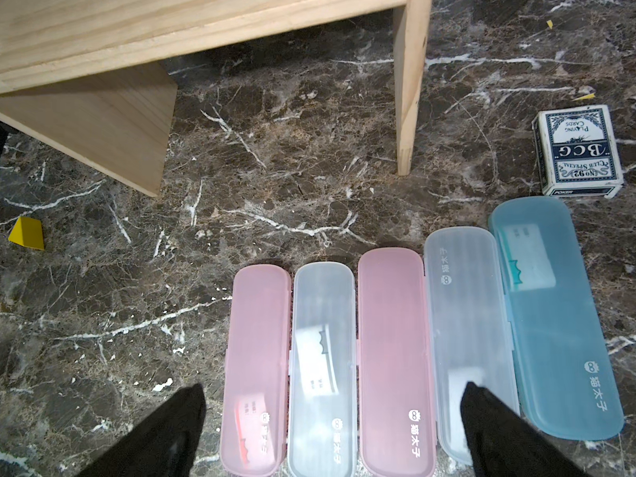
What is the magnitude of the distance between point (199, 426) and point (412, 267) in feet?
0.84

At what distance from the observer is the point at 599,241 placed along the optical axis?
27.1 cm

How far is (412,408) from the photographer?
0.867 feet

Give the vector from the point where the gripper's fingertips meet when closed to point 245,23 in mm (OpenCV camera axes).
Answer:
(-51, -182, 84)

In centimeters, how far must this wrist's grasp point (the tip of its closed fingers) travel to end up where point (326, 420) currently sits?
23.3

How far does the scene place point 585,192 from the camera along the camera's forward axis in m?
0.28

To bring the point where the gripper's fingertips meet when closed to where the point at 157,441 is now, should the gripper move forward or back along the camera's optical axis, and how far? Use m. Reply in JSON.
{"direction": "back", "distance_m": 0.022}

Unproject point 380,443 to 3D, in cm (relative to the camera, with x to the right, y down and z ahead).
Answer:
(6.4, 19.3, 26.4)

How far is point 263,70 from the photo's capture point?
0.45 metres

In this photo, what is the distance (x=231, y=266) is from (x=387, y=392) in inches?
9.70

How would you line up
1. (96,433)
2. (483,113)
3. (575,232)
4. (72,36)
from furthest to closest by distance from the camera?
(96,433)
(483,113)
(575,232)
(72,36)

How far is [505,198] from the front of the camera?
30.7 centimetres

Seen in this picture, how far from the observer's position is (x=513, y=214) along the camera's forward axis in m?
0.29

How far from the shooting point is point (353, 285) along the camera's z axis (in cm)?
31.9

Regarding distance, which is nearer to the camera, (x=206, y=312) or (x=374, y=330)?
(x=374, y=330)

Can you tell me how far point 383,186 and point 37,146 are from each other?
673 millimetres

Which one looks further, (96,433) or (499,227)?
(96,433)

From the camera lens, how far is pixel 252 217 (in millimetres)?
389

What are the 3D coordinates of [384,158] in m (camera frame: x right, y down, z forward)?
(0.090, -0.100, 0.359)

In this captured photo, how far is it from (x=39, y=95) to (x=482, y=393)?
44.5cm

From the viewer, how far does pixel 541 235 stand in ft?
0.90

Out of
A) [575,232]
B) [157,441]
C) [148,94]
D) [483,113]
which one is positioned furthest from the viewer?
[148,94]

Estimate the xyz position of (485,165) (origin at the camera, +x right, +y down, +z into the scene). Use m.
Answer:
(0.207, -0.083, 0.322)

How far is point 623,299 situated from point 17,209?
90.8cm

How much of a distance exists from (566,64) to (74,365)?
0.77 m

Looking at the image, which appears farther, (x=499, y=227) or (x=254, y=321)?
(x=254, y=321)

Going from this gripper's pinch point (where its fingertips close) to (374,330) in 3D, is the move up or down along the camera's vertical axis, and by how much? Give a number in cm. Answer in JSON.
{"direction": "down", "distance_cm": 4.4}
